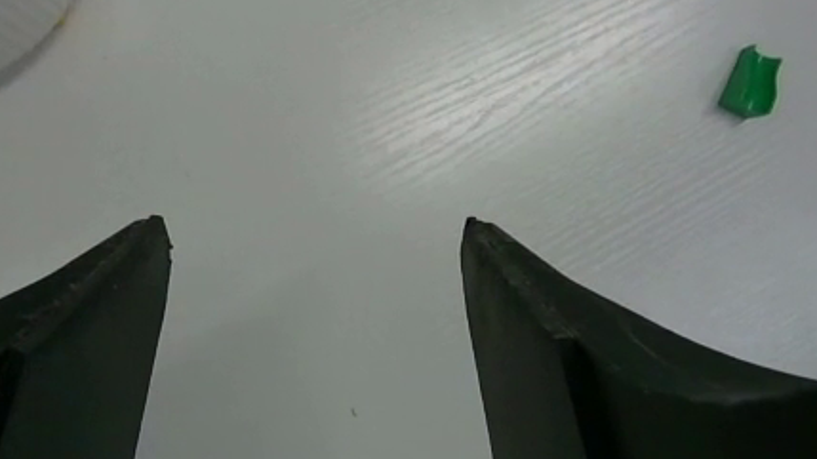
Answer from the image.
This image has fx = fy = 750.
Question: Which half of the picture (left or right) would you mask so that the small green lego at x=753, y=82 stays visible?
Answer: left

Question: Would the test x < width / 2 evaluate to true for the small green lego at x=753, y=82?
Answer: no

